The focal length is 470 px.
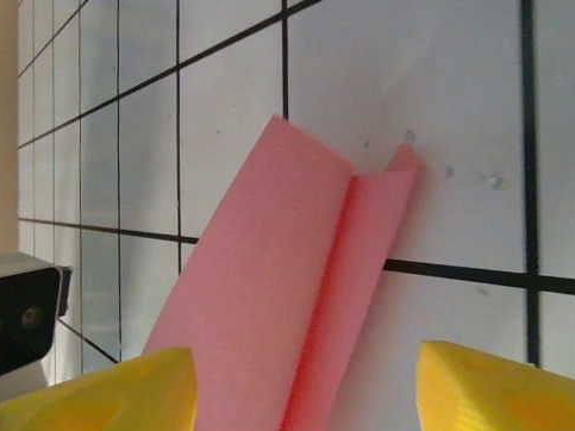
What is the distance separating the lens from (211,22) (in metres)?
0.241

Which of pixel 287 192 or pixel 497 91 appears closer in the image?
pixel 497 91

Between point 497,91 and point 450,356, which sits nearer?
point 450,356

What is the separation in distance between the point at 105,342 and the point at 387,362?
0.956 ft

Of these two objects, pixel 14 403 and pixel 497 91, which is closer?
pixel 14 403

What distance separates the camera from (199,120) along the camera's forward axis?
0.253m

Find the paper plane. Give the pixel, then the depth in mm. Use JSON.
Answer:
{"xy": [269, 298], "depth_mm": 157}

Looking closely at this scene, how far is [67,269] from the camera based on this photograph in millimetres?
208

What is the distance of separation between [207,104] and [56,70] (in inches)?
12.99

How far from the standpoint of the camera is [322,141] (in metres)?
0.179

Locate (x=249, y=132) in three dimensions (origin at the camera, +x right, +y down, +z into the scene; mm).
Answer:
(-18, -38, 217)

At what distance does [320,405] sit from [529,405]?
10.9 centimetres

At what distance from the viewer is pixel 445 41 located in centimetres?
13.6

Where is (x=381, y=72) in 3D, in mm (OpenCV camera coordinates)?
(32, -48, 155)

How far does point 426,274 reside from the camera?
145mm

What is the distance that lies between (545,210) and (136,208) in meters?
0.268

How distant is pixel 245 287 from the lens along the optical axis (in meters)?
0.153

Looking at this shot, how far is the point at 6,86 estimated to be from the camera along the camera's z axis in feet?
2.320
